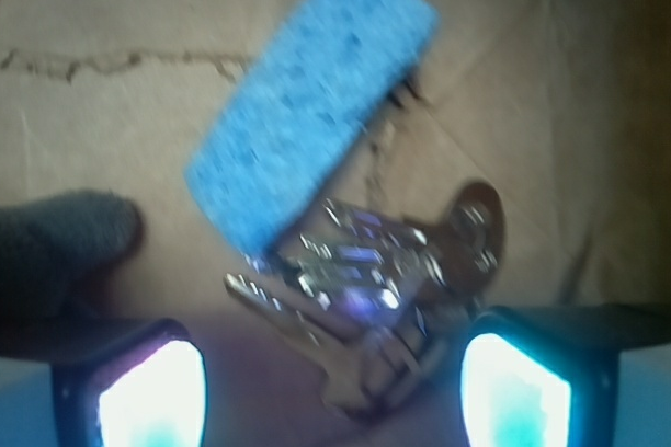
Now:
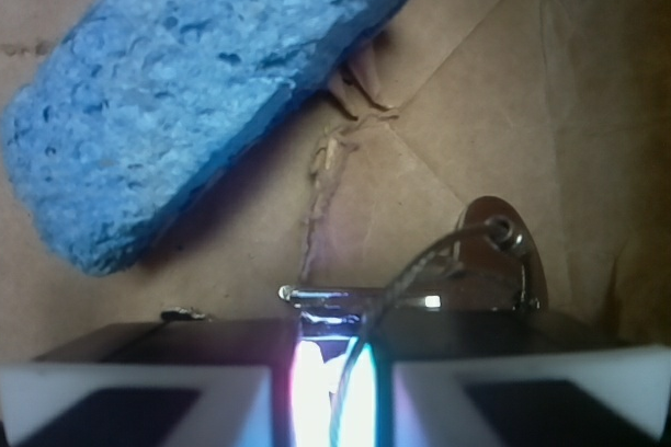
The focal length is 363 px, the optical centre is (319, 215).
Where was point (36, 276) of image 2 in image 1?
[185, 249]
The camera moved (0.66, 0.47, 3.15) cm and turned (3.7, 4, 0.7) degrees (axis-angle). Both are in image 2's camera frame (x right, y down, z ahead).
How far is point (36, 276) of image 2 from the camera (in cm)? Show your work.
In image 1: (185, 249)
Lens distortion: too large to triangulate
Depth ≈ 5.7 cm
